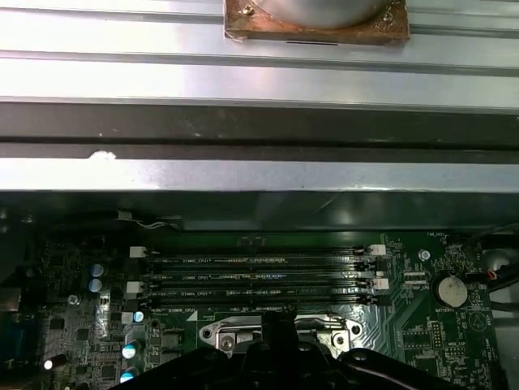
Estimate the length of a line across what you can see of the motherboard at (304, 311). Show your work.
Real size: about 29.4 cm
Edge pixels: (40, 311), (491, 311)
Apparent size = 491 - 40 = 451 px
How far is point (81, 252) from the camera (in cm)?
20.6
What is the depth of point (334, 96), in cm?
26.4
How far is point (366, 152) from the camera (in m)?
0.07
